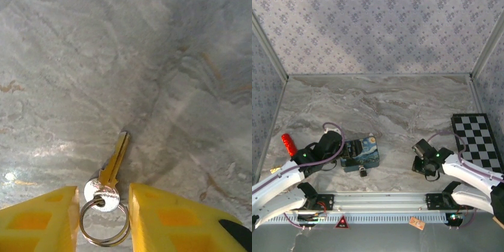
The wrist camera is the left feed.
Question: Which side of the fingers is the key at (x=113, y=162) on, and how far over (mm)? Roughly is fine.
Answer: right by 4mm

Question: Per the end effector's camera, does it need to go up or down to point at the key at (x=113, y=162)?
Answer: up

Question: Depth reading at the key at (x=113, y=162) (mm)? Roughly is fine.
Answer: about 96mm

